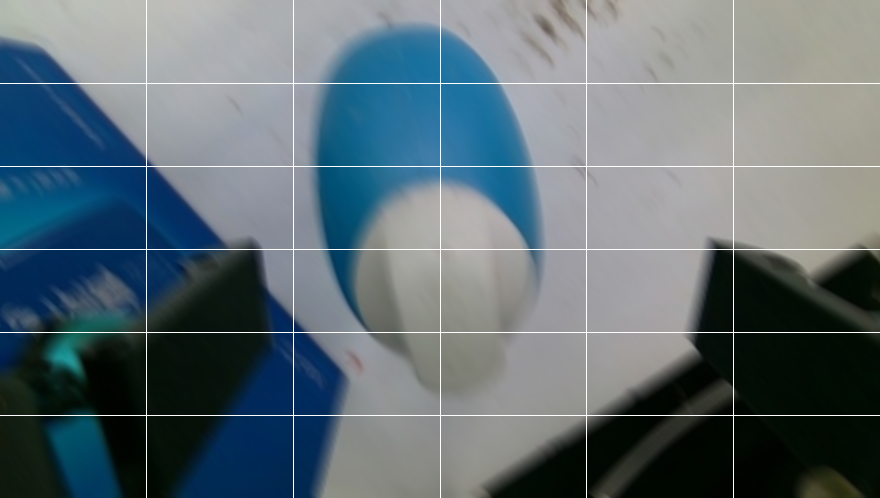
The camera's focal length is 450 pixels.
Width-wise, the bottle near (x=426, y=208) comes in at 49 millimetres.
